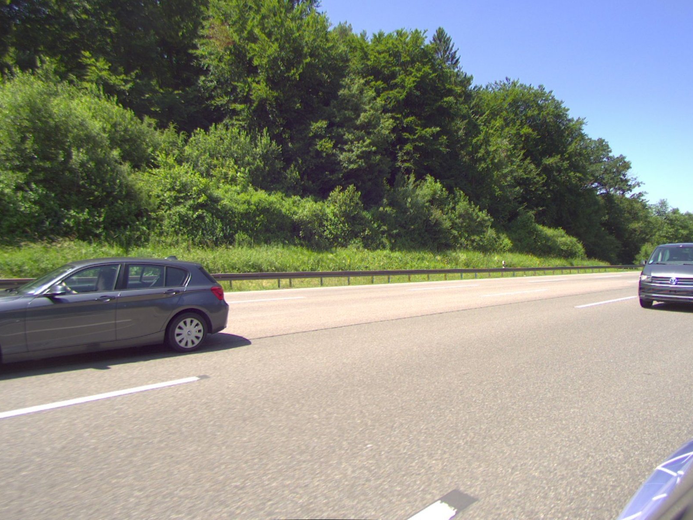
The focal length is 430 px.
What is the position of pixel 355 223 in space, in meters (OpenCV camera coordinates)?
(0.71, -2.71, 33.15)

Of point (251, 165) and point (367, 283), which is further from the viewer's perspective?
point (251, 165)

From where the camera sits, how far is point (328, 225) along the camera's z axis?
30.6 meters

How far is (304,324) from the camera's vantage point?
30.4 feet

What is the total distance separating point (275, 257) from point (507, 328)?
1784cm

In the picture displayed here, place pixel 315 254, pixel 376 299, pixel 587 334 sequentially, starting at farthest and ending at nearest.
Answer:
pixel 315 254
pixel 376 299
pixel 587 334

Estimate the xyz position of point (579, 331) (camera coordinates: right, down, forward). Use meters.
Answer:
(4.71, 1.38, 8.95)

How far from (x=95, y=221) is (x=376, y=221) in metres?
20.3

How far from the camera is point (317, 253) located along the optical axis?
27998 millimetres

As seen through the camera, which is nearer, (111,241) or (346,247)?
(111,241)

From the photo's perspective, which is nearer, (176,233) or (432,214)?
(176,233)

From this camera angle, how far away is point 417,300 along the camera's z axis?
14.6m

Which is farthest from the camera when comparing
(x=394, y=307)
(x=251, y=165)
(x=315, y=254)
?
(x=251, y=165)

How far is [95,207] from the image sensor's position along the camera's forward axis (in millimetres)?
20410

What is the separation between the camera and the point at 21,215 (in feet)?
59.0

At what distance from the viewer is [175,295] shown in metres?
6.39

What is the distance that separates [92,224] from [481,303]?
698 inches

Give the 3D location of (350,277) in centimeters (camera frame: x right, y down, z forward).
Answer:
(20, 98, 2427)

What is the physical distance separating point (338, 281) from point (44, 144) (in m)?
16.9

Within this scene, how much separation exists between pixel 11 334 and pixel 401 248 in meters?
31.2

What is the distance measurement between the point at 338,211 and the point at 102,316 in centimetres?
2688

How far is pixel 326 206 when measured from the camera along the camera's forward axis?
3121cm

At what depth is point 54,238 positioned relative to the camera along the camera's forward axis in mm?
18674
